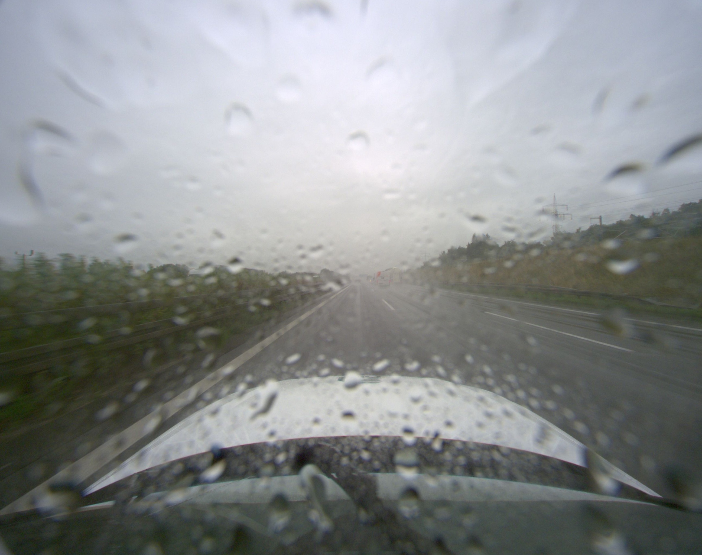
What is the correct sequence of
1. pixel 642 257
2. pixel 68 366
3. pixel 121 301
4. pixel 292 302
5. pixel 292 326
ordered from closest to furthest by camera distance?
pixel 68 366 < pixel 121 301 < pixel 292 326 < pixel 292 302 < pixel 642 257

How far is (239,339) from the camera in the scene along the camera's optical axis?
304 inches

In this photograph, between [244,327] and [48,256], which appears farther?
[244,327]

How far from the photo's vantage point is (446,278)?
3778 centimetres

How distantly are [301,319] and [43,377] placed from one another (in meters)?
6.69

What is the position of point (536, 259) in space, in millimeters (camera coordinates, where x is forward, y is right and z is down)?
(30198, 20781, -1822)

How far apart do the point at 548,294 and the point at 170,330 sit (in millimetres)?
20642

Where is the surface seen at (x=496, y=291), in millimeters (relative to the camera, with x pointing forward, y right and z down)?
(23718, 12641, 1360)

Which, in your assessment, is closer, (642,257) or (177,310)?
(177,310)

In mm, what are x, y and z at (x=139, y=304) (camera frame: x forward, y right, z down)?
(5088, -4197, 546)

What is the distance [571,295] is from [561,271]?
9.71 metres

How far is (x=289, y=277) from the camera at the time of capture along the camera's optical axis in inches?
627

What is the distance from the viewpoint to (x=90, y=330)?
4.08 metres

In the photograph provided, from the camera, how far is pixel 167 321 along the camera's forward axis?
5401 millimetres

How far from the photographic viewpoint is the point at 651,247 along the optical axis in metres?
18.6

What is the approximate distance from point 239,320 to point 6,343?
5293 millimetres

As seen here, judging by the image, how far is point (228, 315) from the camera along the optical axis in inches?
315

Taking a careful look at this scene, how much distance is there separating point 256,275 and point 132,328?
6.03m

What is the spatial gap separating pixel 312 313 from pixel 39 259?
8624 mm

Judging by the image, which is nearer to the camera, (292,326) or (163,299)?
(163,299)

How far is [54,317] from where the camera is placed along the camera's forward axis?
360 centimetres

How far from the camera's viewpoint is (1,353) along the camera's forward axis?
308 centimetres

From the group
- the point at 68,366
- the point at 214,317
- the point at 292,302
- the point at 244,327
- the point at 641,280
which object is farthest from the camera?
the point at 641,280
